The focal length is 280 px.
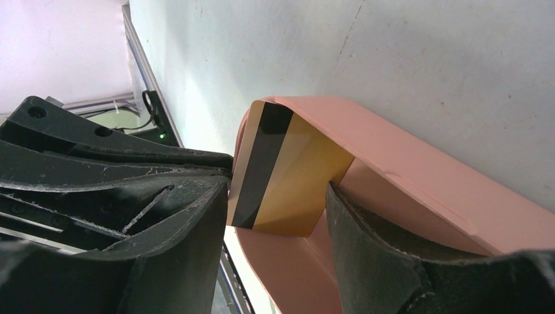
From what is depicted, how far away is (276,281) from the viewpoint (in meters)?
0.149

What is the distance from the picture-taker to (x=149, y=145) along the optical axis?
0.159m

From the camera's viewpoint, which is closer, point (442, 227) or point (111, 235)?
point (442, 227)

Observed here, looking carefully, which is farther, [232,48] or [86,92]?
[86,92]

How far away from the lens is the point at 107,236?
16.0 centimetres

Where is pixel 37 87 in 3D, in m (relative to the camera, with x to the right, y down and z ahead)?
(-0.563, -0.162, 0.648)

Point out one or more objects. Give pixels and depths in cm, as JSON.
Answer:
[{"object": "pink tray", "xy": [426, 190], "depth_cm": 7.4}, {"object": "yellow-gold credit card", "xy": [294, 177], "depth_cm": 14.4}]

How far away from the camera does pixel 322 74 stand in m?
0.148

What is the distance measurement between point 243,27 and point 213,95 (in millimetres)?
102

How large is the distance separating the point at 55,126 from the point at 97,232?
0.204 feet

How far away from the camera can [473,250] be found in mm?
102

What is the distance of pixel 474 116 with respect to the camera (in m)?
0.092

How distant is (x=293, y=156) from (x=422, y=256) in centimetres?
8.2

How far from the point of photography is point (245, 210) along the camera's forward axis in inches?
6.13

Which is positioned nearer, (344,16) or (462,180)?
(462,180)

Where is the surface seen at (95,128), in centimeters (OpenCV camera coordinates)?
(-10.5, -1.6, 16.0)

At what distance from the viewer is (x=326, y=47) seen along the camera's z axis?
5.49 inches

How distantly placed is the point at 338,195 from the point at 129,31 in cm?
62.8
